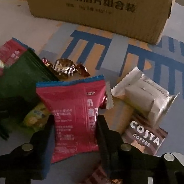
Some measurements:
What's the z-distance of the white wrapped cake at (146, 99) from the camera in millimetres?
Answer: Around 138 millimetres.
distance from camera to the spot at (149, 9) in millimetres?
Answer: It's roughly 158 millimetres from the lens.
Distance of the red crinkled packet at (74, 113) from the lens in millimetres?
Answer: Roughly 107 millimetres from the viewpoint.
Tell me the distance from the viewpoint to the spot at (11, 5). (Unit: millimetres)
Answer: Approximately 279 millimetres.
